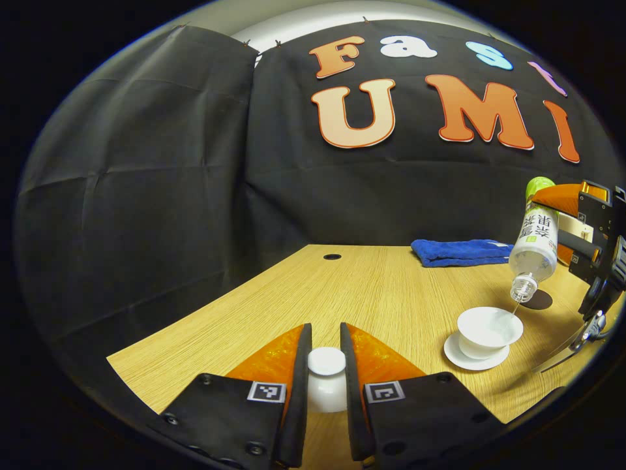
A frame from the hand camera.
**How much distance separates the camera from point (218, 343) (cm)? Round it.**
Around 25 cm.

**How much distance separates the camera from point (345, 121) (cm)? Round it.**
Around 69 cm.

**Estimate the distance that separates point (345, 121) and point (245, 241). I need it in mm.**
Around 674 mm.

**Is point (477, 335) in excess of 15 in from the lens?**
No.

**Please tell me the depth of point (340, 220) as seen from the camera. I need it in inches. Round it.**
Around 31 in.

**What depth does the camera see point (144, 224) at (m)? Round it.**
Around 0.44 m.

